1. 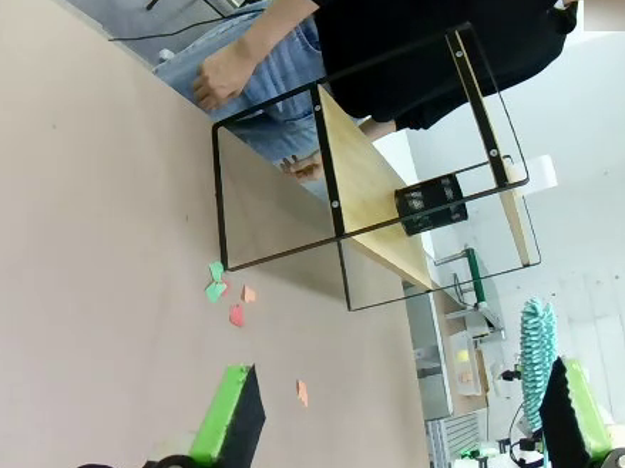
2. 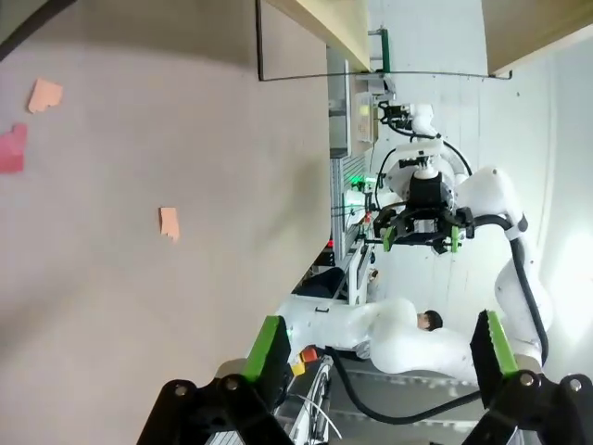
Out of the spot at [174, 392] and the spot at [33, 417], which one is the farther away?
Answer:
The spot at [33, 417].
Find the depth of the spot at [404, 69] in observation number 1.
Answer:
About 92.8 cm.
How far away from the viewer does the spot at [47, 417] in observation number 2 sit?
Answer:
About 20.1 cm.
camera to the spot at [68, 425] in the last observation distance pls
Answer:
About 22.4 cm.
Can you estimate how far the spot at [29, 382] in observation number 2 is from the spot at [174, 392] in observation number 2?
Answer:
About 21.2 cm.
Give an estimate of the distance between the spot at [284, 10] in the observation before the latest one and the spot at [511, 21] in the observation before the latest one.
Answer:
About 41.3 cm.
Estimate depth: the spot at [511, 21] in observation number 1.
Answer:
About 84.3 cm.
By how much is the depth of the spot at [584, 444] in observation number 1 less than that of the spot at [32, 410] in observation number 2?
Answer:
9.3 cm.
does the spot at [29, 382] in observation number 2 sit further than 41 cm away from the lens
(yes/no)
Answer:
No.
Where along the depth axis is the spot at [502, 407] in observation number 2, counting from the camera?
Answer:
About 7.2 cm.
